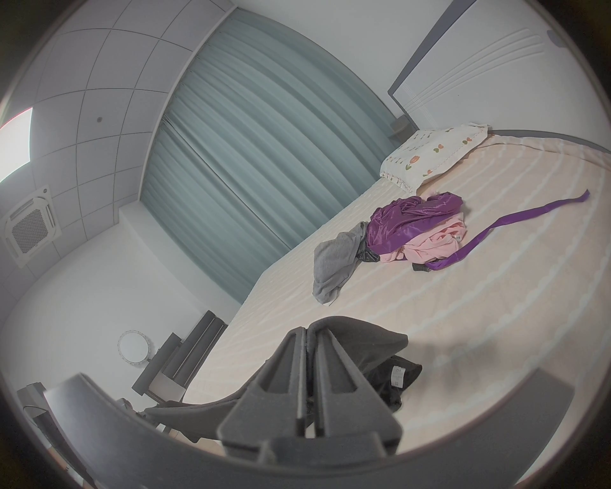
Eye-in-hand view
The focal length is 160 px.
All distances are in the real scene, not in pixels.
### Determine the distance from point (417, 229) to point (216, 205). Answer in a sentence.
A straight line from point (417, 229) to point (216, 205) would be 2116 mm long.

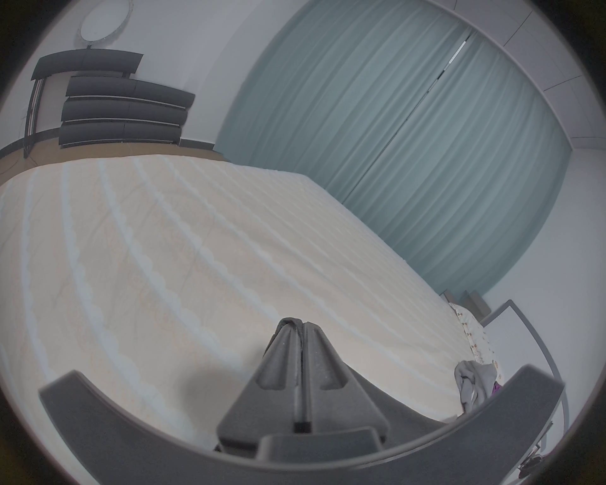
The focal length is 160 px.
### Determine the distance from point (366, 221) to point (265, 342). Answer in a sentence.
A straight line from point (366, 221) to point (265, 342) would be 1325 mm long.

